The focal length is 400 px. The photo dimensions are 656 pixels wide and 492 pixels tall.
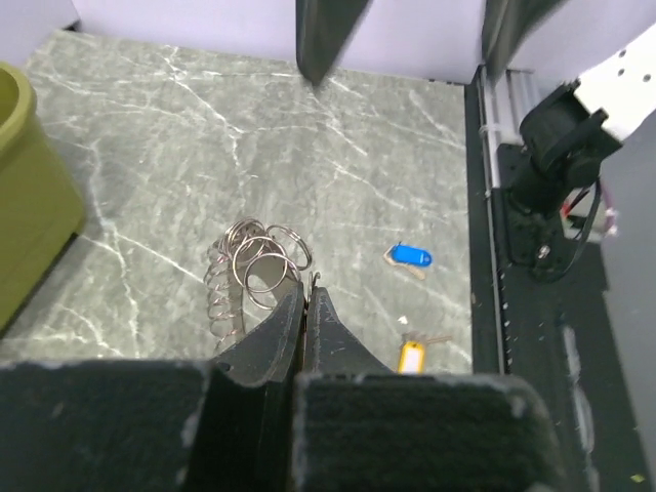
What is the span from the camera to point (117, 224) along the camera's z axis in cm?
47.4

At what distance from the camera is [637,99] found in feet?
1.165

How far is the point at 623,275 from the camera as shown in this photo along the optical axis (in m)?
0.463

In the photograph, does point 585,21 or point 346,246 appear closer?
point 346,246

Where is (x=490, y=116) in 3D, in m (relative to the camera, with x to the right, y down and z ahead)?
(0.250, -0.201, 0.608)

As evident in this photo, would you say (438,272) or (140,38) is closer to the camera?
(438,272)

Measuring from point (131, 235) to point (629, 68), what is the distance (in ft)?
1.742

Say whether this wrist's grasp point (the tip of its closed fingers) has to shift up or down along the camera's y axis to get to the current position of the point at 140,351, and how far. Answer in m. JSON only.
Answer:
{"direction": "down", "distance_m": 0.084}

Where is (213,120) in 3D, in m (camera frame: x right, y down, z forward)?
(-0.164, -0.186, 0.579)

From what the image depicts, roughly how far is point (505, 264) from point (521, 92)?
0.342 meters

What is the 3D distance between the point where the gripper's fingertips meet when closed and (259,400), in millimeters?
105

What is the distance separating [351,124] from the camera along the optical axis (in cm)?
58.7

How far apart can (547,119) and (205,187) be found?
39.8 cm

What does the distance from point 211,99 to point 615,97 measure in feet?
1.662

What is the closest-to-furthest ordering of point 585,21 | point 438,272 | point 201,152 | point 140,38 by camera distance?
point 438,272 → point 201,152 → point 585,21 → point 140,38

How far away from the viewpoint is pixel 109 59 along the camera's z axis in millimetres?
646

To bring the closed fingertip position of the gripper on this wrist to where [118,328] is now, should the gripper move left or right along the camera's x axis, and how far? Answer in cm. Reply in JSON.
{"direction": "left", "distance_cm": 20.7}

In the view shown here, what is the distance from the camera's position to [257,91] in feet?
2.028

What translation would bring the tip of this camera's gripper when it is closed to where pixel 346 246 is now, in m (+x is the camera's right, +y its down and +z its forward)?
(0.030, -0.020, 0.322)

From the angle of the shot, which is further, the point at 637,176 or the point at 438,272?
the point at 637,176

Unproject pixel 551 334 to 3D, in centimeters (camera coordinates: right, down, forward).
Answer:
(23.8, 9.1, 42.0)

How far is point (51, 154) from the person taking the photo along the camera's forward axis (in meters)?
0.390

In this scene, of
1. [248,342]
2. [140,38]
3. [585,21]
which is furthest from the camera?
[140,38]

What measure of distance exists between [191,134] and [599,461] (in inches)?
23.41

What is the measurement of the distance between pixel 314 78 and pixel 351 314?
12.33 inches

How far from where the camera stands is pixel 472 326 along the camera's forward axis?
1.405 ft

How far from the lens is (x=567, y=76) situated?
0.665 metres
